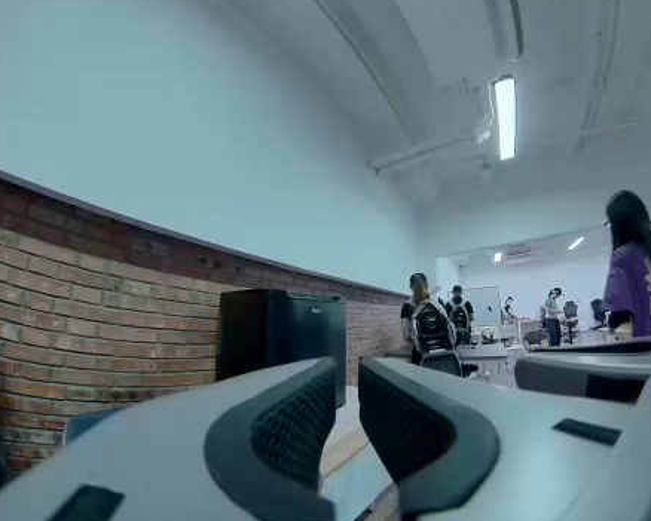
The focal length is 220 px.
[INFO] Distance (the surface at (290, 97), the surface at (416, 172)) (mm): 2099
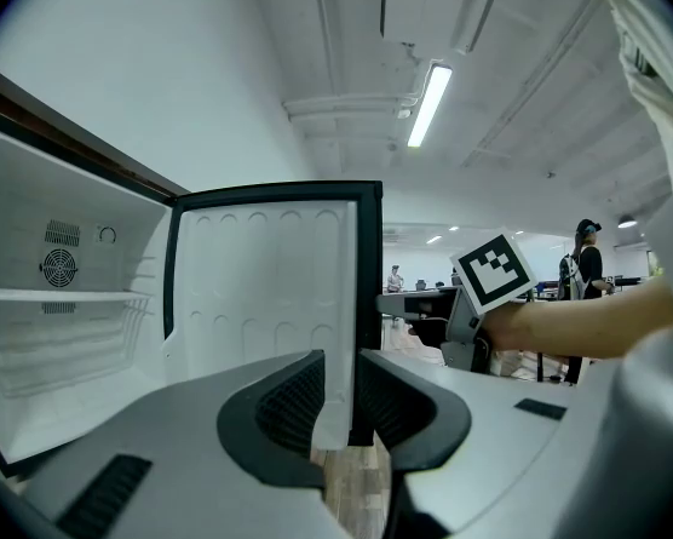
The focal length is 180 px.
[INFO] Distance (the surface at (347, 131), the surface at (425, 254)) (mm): 3186
